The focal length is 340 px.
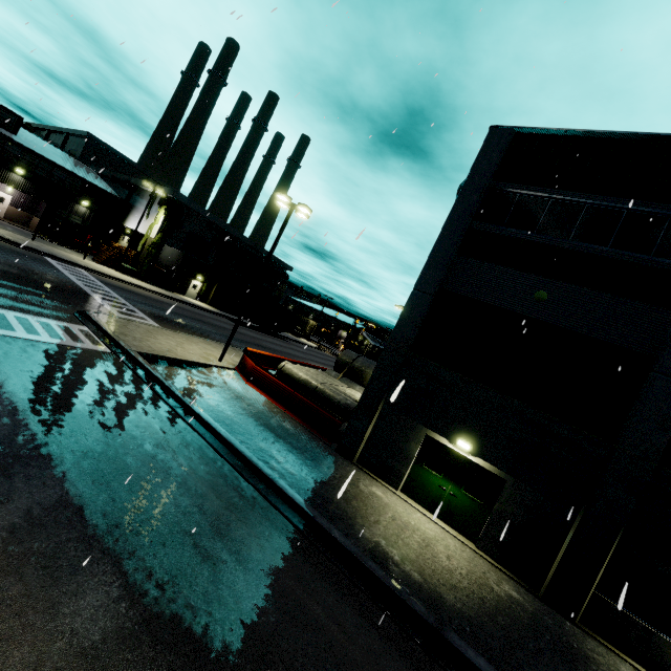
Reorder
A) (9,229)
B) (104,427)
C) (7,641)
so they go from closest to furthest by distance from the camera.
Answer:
(7,641)
(104,427)
(9,229)

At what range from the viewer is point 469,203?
13727 mm

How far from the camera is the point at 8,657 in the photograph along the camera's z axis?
3648 mm

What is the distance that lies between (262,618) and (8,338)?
37.9 ft

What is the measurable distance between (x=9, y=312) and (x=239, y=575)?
533 inches

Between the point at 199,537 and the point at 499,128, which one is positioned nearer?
the point at 199,537

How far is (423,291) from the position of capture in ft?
45.5

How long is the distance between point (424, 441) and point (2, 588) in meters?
11.6

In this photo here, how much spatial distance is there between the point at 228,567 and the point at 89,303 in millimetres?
18990

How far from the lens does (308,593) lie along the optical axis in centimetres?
638

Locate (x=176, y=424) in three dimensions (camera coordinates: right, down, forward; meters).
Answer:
(-4.91, 2.74, 10.38)

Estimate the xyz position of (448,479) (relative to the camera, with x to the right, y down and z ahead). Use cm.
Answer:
(412, 527, 1227)

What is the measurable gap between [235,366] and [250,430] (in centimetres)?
743

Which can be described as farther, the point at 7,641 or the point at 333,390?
the point at 333,390

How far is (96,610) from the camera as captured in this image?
447 cm

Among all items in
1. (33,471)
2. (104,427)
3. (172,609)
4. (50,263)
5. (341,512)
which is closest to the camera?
(172,609)

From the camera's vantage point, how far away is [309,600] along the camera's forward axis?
6.25m

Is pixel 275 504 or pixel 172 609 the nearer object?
pixel 172 609

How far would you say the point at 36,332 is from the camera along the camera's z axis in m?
12.1

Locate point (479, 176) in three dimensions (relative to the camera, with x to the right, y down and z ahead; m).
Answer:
(5.91, -6.52, 13.77)

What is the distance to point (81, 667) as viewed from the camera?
385 cm

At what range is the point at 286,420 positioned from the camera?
49.4 feet

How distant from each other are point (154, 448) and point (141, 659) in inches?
201
